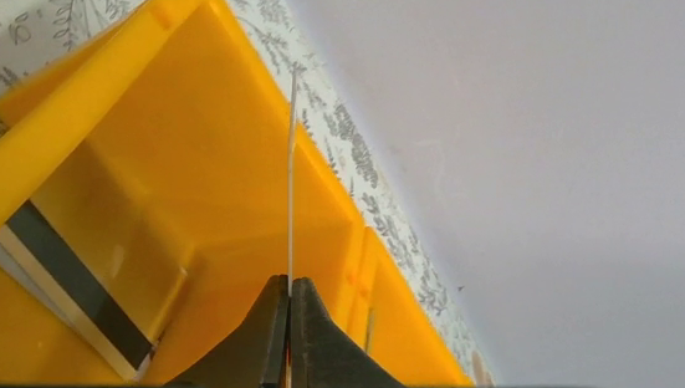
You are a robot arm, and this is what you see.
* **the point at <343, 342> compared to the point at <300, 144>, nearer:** the point at <343, 342>
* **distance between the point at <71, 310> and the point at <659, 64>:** 41.5 cm
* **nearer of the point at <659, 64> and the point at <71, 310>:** the point at <71, 310>
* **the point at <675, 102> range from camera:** 42.0 cm
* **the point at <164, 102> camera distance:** 18.2 cm
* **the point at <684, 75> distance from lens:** 40.6 cm
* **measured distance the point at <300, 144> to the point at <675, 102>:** 35.1 cm
